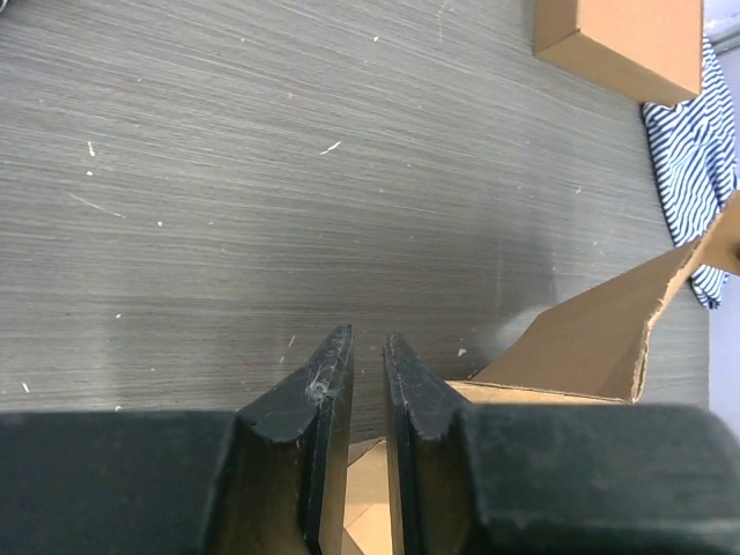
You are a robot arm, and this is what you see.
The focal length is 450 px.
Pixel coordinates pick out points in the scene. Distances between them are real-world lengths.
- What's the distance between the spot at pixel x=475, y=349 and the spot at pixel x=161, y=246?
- around 12.5 in
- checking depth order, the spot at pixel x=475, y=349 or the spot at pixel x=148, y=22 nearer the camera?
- the spot at pixel x=148, y=22
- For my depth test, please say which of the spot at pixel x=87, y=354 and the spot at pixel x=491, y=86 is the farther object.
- the spot at pixel x=491, y=86
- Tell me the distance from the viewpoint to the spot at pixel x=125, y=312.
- around 12.7 in
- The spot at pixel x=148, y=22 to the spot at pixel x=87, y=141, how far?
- around 4.1 in
